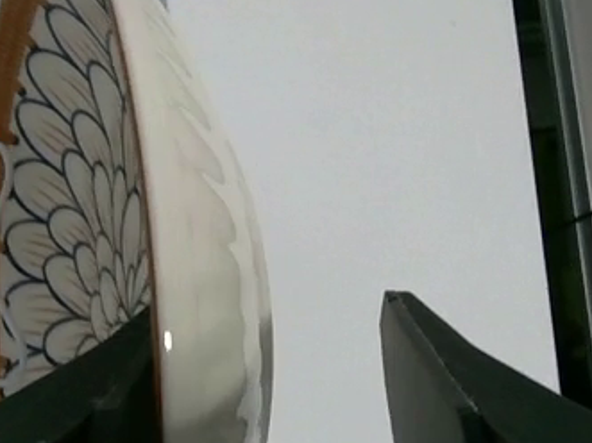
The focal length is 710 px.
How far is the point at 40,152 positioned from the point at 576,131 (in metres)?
0.69

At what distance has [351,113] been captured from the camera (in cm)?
46.8

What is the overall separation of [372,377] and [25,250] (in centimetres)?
28.7

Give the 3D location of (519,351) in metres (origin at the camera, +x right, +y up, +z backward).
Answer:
(0.175, -0.102, -0.553)

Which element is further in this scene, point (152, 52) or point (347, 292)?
point (347, 292)

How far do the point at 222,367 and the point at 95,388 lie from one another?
0.02m

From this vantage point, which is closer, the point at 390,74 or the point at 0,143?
the point at 0,143

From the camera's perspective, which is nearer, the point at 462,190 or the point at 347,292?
the point at 347,292

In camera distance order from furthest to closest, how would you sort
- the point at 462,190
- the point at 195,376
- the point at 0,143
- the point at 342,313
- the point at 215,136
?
the point at 462,190 → the point at 342,313 → the point at 0,143 → the point at 215,136 → the point at 195,376

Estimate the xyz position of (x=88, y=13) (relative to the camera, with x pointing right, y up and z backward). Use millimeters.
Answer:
(-49, 49, -164)

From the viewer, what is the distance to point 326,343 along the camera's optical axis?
1.410ft

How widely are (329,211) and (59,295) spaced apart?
25.6 cm

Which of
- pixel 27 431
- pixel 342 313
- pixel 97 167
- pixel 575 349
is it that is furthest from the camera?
pixel 575 349

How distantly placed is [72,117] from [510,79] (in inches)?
18.99

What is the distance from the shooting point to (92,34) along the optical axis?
16.6 cm

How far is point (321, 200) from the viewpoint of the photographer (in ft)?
1.45

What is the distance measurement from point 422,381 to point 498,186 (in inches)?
19.08

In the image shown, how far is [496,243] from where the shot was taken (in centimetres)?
55.1

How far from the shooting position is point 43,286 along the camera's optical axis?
21.0 cm

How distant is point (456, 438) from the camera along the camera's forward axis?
8.0cm

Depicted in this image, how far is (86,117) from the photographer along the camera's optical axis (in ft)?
0.59

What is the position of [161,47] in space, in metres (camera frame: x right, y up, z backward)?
(-0.022, 0.028, -0.113)

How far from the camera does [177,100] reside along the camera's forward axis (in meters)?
0.11
